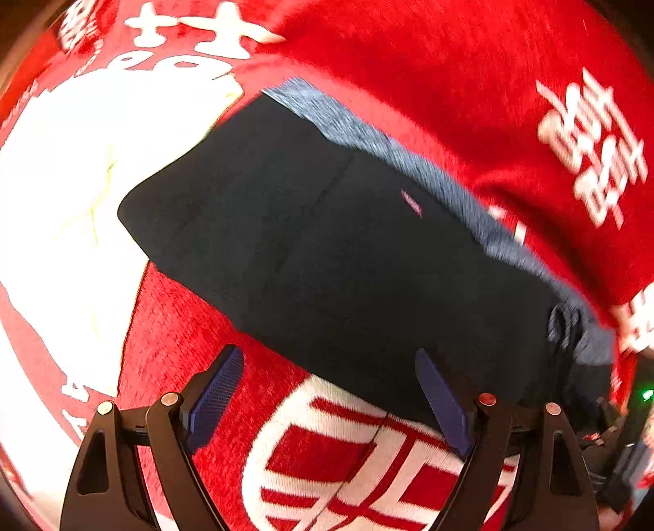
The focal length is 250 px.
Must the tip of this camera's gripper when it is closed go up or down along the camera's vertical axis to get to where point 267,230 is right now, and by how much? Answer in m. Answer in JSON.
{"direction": "up", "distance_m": 0.068}

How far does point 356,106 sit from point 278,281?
21.4 cm

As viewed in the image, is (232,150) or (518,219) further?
(518,219)

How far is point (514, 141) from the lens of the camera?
192 millimetres

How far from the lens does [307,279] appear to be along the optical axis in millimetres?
156

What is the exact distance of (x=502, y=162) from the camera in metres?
0.225

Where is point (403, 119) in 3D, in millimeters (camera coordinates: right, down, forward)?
(86, -187, 240)

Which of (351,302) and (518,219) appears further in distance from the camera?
(518,219)

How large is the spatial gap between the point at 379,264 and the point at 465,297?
0.266ft

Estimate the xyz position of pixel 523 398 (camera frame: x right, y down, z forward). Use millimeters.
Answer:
(187, 111, 171)

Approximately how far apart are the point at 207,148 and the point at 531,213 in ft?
1.180

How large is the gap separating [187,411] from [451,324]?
179 millimetres

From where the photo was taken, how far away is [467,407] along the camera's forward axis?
0.064 metres

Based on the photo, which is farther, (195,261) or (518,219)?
(518,219)

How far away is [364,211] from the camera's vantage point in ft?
0.573

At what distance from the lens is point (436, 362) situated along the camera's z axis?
3.59 inches

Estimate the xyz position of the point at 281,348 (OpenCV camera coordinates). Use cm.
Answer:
(-2.8, 4.0, 15.0)

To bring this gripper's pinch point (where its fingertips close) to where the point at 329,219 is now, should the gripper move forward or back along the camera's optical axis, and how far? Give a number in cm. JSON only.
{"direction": "forward", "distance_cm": 3.6}

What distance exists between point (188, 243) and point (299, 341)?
95 mm

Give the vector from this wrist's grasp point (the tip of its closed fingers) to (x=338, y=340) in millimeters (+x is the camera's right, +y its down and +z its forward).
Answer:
(7, 1, 24)

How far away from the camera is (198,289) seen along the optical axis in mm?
147

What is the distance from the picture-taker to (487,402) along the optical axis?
0.212ft

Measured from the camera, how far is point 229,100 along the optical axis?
188 mm

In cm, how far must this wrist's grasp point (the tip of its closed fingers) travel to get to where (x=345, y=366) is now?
3.1

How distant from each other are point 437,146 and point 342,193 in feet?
0.552
